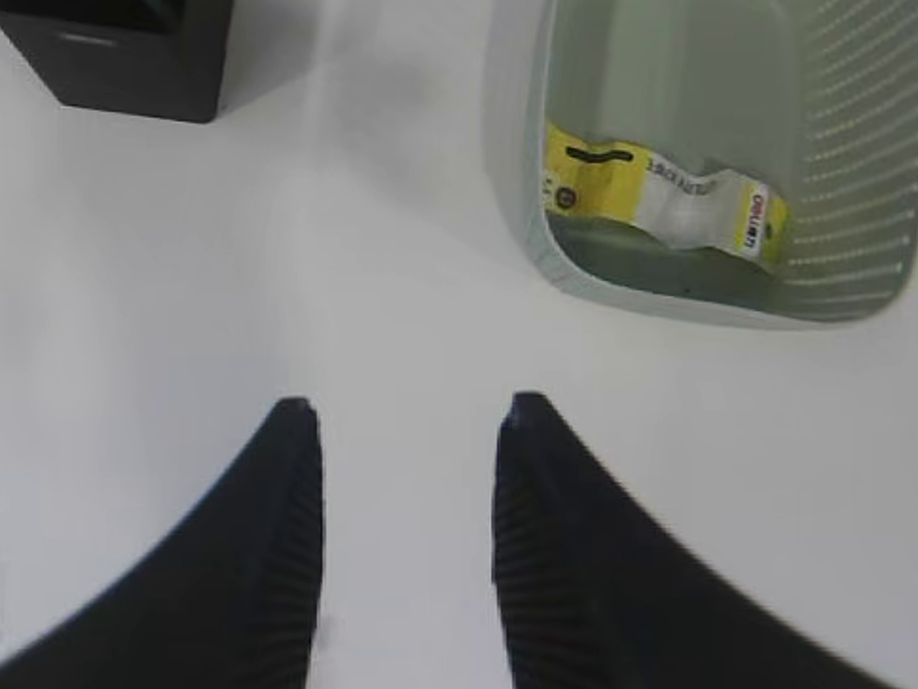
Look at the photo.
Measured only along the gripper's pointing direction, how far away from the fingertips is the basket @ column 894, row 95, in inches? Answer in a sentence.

Moving straight along its axis, the tool tip reaches the level of the basket @ column 894, row 95 after 11.0 in.

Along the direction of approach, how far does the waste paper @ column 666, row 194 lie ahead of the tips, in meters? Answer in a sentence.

The gripper's remaining advance to be level with the waste paper @ column 666, row 194 is 0.303 m.

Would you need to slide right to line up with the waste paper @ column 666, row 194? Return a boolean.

true

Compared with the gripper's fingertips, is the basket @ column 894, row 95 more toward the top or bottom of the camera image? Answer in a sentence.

The basket @ column 894, row 95 is nearer the top of the camera image than the gripper's fingertips.

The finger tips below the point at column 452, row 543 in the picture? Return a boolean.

False.

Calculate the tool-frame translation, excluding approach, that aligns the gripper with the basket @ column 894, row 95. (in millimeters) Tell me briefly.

Shift 212 mm to the right and 40 mm down.

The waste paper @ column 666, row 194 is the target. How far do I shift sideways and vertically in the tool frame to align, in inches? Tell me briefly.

You'd move 5.1 in to the right and 3.7 in down.

